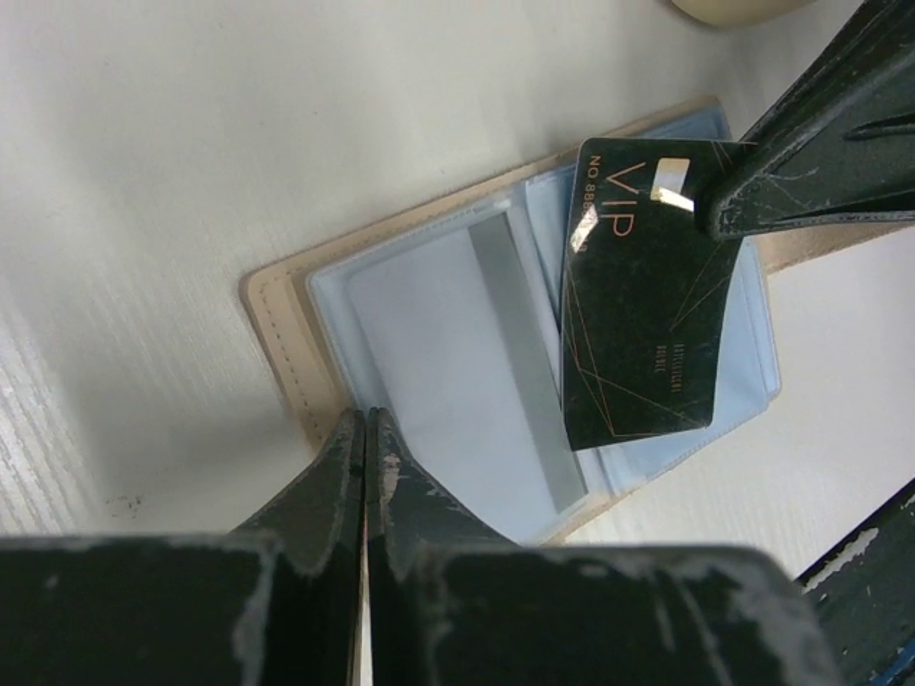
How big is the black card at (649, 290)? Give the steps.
Physical span: about 8.2 cm
Opposite edges: (646, 437), (654, 140)
Span in pixels = sqrt((654 - 646)^2 + (437 - 140)^2) = 297 px
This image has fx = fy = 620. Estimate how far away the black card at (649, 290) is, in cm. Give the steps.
Depth = focal length * physical span / span in pixels = 620 * 8.2 / 297 = 17.1 cm
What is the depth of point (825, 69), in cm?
14.6
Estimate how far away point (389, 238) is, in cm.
15.3
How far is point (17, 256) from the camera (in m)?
0.124
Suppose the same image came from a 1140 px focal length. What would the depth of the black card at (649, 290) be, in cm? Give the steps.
Depth = focal length * physical span / span in pixels = 1140 * 8.2 / 297 = 31.5 cm
